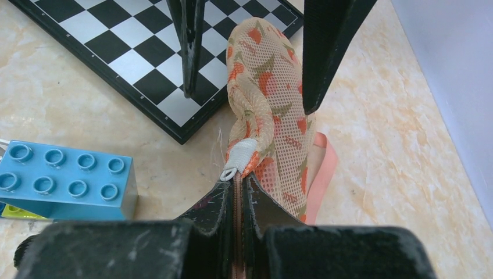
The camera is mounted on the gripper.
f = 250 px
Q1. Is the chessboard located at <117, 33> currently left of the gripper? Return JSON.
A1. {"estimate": true}

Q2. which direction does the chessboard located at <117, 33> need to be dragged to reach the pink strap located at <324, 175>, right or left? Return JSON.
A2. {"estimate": "right"}

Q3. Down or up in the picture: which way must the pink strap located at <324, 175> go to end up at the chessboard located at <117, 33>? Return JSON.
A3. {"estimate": "up"}

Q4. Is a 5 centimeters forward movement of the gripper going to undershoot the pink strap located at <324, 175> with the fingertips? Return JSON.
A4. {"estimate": true}

